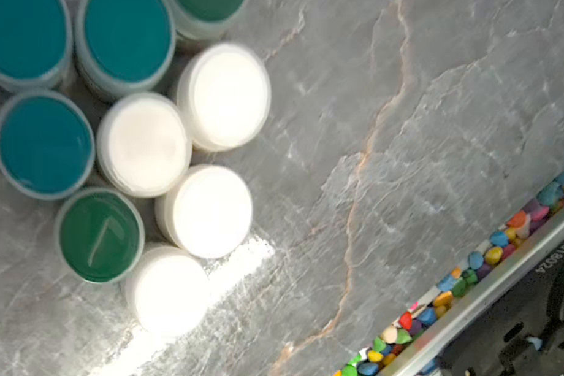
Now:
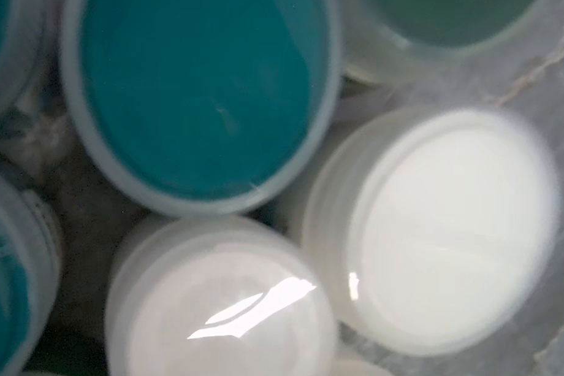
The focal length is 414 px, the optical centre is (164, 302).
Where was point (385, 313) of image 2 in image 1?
[211, 130]
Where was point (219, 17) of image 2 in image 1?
[130, 14]
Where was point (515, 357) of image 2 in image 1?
[310, 188]
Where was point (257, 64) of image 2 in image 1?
[145, 30]
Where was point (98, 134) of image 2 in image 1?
[91, 57]
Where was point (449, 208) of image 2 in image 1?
[226, 83]
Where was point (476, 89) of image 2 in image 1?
[261, 46]
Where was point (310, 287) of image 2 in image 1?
[178, 118]
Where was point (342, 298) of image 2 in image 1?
[194, 127]
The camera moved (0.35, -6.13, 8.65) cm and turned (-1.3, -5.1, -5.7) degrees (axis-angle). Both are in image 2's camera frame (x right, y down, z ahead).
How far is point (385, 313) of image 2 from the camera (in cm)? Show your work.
Same point in image 1: (211, 130)
Lens distortion: small, but non-square pixels can throw off triangulation
Depth ≈ 6.1 cm
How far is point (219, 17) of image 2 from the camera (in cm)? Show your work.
Same point in image 1: (130, 14)
Lens distortion: small, but non-square pixels can throw off triangulation
Depth ≈ 4.6 cm
